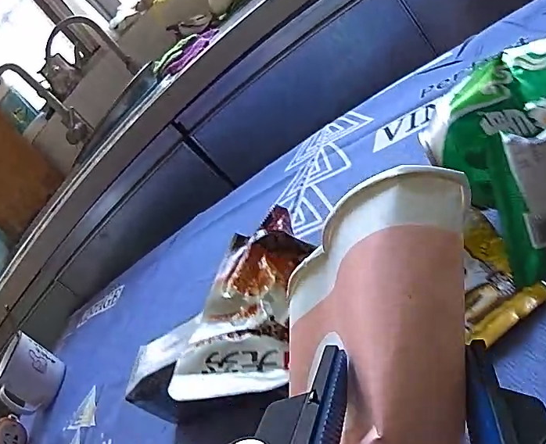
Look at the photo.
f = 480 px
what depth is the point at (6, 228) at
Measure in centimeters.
The point at (6, 228) has a depth from the camera of 132.7 centimeters.
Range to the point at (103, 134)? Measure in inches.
Looking through the camera, the point at (103, 134) is about 33.4 inches away.
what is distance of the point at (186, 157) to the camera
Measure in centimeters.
The z-distance from the camera to the point at (186, 157) is 75.5 centimeters.
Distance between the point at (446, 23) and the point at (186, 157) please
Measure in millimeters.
The point at (446, 23) and the point at (186, 157) sit about 454 millimeters from each other.
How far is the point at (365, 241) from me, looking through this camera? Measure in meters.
Measured from the camera, the point at (365, 241) is 0.119 meters away.
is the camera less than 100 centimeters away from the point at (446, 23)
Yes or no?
yes
